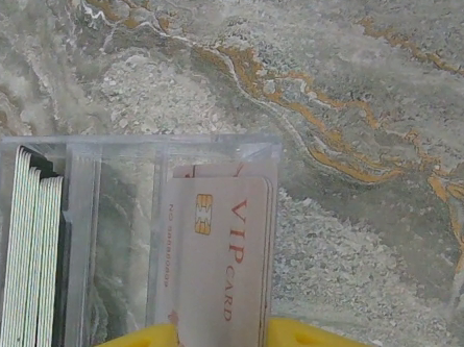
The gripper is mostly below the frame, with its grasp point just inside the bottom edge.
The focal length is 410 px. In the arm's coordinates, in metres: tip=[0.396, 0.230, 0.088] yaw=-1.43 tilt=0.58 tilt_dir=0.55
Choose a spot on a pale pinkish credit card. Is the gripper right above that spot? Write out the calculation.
Pale pinkish credit card: at (221, 270)
Where the gripper would land: (231, 330)
Gap right in the picture ≈ -0.003 m
Gap up in the picture ≈ 0.015 m
Picture right, in the arm's axes = (cos(yaw), sin(yaw)) = (cos(-1.43), sin(-1.43)) = (0.140, -0.990)
Picture up, in the arm's axes = (-sin(yaw), cos(yaw)) = (0.990, 0.140)
Move = gap right × picture right + gap up × picture up = -0.003 × (0.140, -0.990) + 0.015 × (0.990, 0.140) = (0.014, 0.005) m
Target = tip + move = (0.396, 0.230) + (0.014, 0.005) = (0.410, 0.235) m
Distance to move = √(0.014² + 0.005²) = 0.015 m
Lined up (within 0.02 m)? 0.015 < 0.02, so yes
